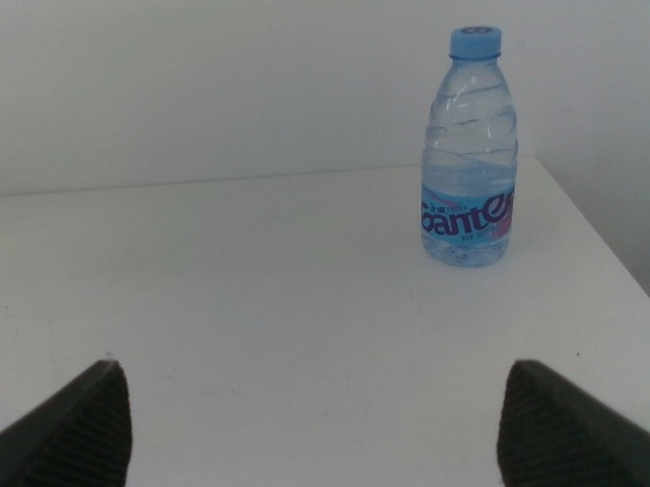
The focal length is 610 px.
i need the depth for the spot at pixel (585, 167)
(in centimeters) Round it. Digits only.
63
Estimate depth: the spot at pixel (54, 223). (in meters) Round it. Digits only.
0.57
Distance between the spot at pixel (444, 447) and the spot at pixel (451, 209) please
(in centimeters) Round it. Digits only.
17
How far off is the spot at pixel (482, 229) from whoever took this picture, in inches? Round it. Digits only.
17
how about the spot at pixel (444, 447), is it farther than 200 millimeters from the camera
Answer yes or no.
yes
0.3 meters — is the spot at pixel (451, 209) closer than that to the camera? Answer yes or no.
no
